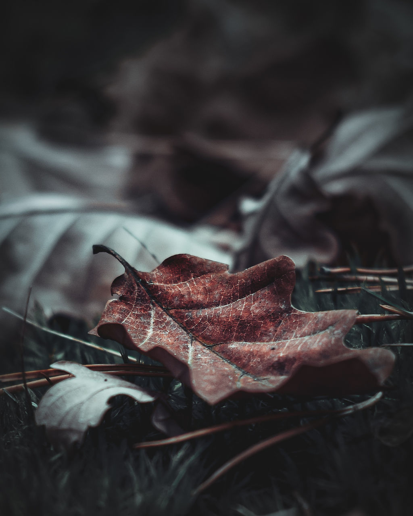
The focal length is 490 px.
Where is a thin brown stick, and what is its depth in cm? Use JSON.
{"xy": [235, 424], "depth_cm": 13.4}
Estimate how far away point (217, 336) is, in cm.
16.4
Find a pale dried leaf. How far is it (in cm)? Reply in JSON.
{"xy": [81, 401], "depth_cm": 14.1}
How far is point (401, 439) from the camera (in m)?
0.127
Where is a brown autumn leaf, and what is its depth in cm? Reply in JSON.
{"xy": [236, 329], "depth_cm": 16.5}
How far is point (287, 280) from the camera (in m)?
0.168
